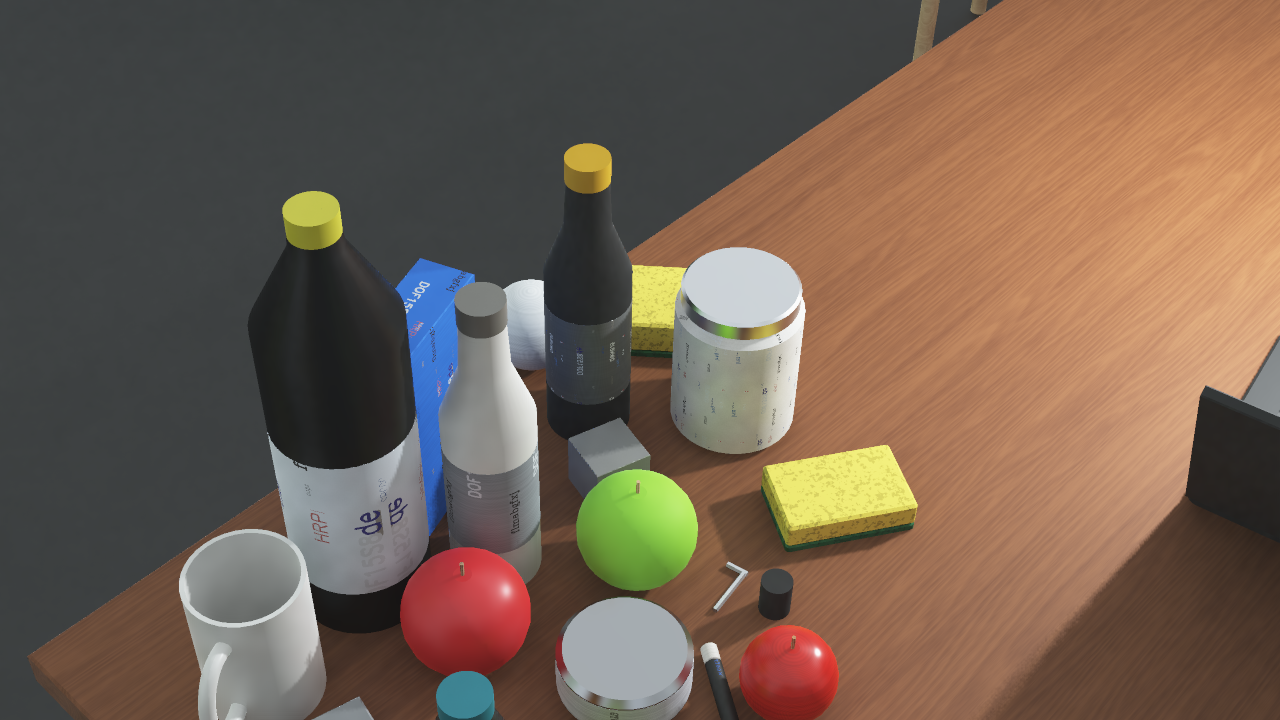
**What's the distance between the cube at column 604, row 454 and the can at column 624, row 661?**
0.166 m

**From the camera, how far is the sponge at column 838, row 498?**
1.131 m

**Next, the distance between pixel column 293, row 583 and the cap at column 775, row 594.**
0.301 m

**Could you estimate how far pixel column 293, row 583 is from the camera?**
1.016 m

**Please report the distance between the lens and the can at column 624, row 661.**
1.019 m

